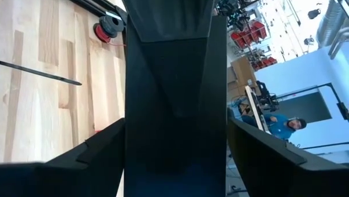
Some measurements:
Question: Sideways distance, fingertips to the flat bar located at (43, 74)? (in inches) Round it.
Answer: Left: 11 in.

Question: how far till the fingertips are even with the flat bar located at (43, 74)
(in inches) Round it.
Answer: Roughly 12 in.

